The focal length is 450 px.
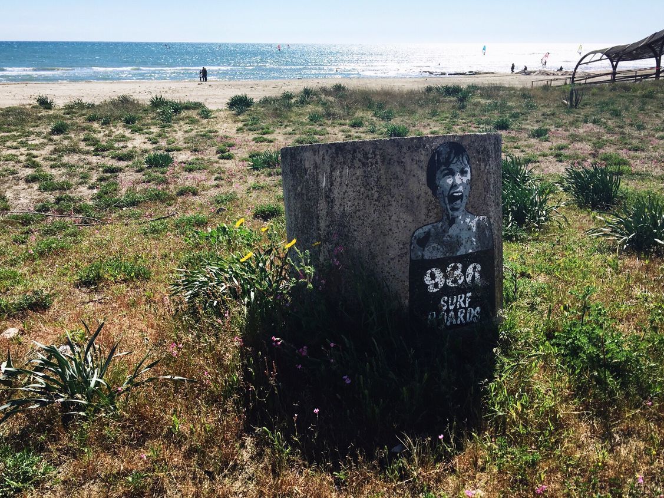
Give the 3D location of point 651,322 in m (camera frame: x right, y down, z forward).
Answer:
(2.72, 0.63, 3.90)

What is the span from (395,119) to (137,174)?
10.1 m

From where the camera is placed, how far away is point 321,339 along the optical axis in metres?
3.28

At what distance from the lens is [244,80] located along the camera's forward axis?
4746cm

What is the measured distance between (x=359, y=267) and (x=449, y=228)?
2.38ft

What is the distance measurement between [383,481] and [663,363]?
227 cm

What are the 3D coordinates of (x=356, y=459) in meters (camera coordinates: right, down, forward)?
(0.14, 1.25, 2.66)

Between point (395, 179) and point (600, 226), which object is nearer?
point (395, 179)

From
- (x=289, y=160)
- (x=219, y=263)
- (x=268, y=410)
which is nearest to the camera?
(x=268, y=410)

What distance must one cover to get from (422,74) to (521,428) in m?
76.8

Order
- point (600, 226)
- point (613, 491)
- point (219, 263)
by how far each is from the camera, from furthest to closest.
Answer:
point (600, 226), point (219, 263), point (613, 491)

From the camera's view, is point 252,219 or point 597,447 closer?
point 597,447

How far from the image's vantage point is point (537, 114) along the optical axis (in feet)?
57.7

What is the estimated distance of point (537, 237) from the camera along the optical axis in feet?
20.7

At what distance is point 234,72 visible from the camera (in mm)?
69067

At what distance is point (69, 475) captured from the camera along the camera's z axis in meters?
2.49

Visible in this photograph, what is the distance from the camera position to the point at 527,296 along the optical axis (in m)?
4.37

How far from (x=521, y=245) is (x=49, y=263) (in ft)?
20.1

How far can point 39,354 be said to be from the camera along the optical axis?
3.06 meters

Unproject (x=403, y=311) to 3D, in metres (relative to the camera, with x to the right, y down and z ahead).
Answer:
(0.54, 0.47, 3.41)

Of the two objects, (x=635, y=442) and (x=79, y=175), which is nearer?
(x=635, y=442)

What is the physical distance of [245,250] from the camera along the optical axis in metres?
5.37

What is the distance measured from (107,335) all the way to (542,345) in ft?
11.6
